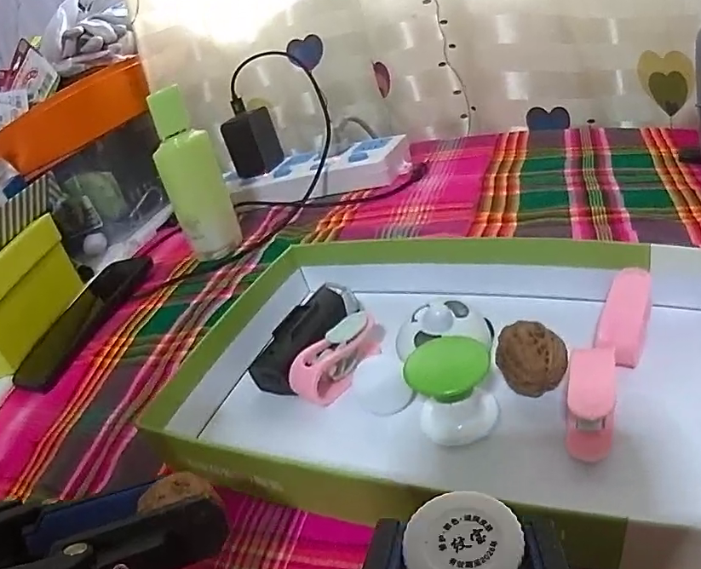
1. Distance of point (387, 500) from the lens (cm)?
About 15.5 centimetres.
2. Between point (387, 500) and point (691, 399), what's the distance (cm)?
That's roughly 12.8 centimetres.
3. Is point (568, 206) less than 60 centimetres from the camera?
Yes.
